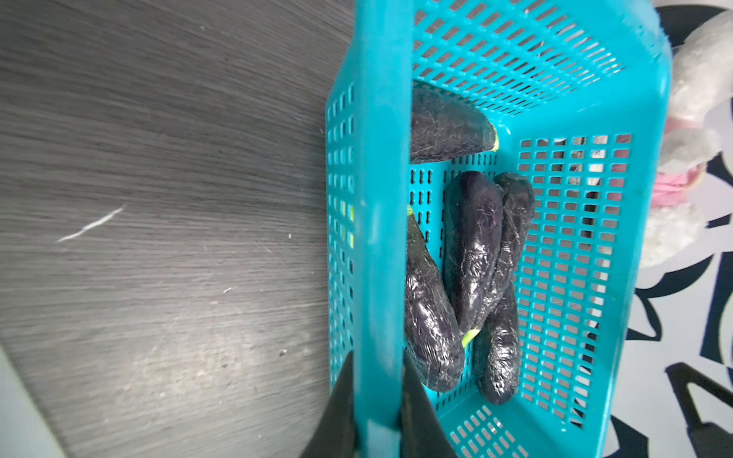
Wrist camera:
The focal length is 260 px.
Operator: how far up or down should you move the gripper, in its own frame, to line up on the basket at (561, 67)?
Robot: 0.095 metres up.
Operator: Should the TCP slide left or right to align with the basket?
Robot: Right.
